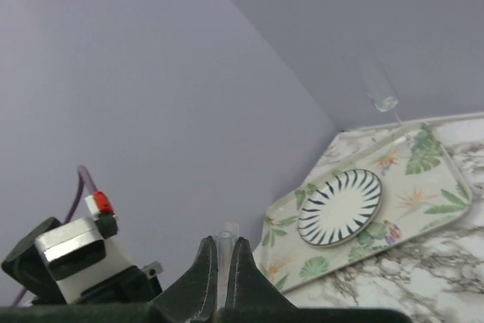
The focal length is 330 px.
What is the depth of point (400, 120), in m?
0.79
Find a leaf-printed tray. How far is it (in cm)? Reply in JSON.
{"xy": [426, 193], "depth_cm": 58.3}
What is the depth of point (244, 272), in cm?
10.1
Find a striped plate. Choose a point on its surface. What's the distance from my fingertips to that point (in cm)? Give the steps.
Where the fingertips would meet: at (229, 247), depth ≈ 14.9 cm
Striped plate: at (338, 210), depth ≈ 70.7 cm
Ahead = object depth − fingertip depth = 70.7 − 14.9 = 55.8 cm
Right of the fingertips ≈ 21.1 cm
Down from the fingertips ≈ -0.5 cm
Total distance = √(ahead² + right² + down²) = √(55.8² + 21.1² + (-0.5)²) = 59.7 cm
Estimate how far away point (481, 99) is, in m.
0.61
